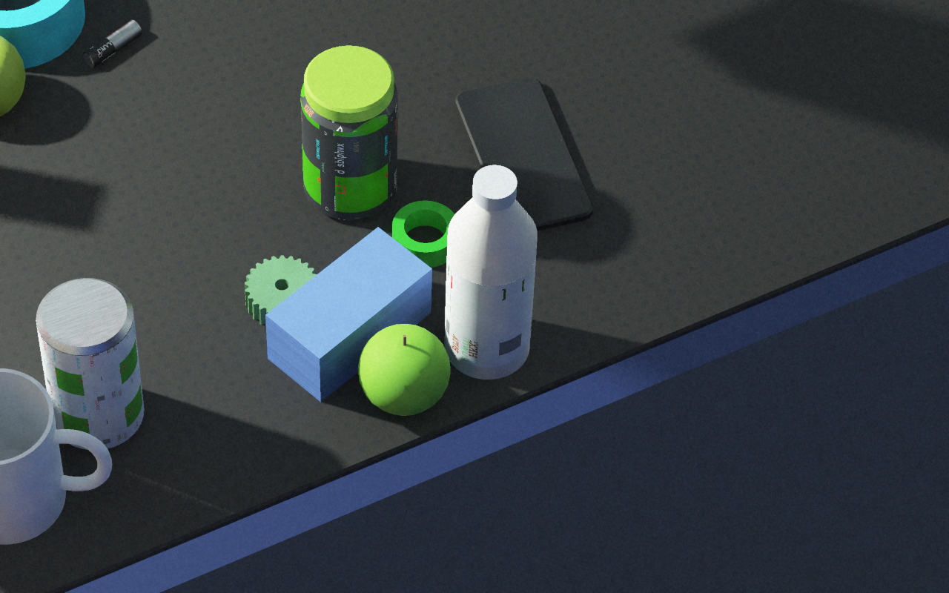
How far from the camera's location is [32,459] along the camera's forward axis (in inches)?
77.15

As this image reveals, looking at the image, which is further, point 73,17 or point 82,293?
point 73,17

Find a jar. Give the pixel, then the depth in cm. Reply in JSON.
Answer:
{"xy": [349, 133], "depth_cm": 211.9}

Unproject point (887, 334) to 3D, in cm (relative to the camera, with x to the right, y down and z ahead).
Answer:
(21.6, 2.0, 153.2)

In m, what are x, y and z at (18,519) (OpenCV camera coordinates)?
(-0.312, 0.153, 2.003)

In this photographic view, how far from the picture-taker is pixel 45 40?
2275mm

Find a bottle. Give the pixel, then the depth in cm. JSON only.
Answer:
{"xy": [490, 279], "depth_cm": 202.5}

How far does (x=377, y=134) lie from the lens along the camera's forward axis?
2130 millimetres

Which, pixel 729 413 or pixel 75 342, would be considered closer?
pixel 729 413

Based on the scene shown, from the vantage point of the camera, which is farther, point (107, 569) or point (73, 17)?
point (73, 17)

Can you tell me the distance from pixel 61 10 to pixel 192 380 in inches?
13.45

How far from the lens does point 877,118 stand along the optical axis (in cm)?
228.0

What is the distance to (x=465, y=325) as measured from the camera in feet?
6.807

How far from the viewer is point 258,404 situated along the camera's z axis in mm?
2101

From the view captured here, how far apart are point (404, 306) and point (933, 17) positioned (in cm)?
53.1

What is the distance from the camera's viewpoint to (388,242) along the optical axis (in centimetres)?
212.6

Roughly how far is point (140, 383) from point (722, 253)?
1.481 feet

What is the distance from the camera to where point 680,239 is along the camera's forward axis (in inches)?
86.70

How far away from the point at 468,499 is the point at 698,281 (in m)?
0.758
